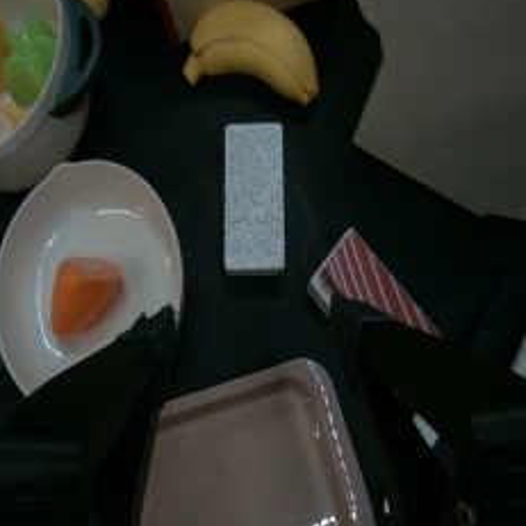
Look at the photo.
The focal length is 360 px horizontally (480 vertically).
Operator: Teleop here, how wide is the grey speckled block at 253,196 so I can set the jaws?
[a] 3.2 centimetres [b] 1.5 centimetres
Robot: a
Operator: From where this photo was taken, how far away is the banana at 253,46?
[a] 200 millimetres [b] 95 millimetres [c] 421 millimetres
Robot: a
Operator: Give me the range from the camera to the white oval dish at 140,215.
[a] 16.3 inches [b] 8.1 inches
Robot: b
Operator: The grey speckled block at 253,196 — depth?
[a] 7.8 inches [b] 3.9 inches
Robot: a
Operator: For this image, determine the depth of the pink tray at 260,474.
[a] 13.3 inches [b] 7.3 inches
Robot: b
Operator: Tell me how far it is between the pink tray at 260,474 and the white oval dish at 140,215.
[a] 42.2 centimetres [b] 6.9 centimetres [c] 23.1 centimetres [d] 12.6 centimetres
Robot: d
